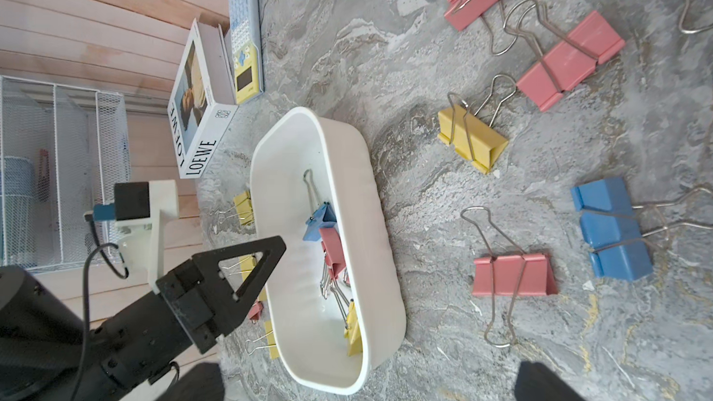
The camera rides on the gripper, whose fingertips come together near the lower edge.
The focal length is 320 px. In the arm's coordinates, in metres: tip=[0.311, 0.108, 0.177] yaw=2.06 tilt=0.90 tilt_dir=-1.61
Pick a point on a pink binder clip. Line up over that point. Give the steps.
Pink binder clip: pixel (520, 274)
Going straight down, the gripper lands at: (564, 270)
Error right in the picture ≈ -0.022 m
Error up in the picture ≈ -0.004 m
Picture right, in the arm's axes = (cos(yaw), sin(yaw)) = (cos(2.06), sin(2.06)) = (-0.470, 0.883)
Picture up, in the arm's axes = (-sin(yaw), cos(yaw)) = (-0.883, -0.470)
Move = error right × picture right + error up × picture up = -0.022 × (-0.470, 0.883) + (-0.004) × (-0.883, -0.470) = (0.014, -0.018) m
Target = tip + move = (0.311, 0.108) + (0.014, -0.018) = (0.325, 0.090) m
Length of the move = √(0.014² + (-0.018)²) = 0.023 m
Lined up already (within 0.02 m)? 0.023 ≥ 0.02, so no
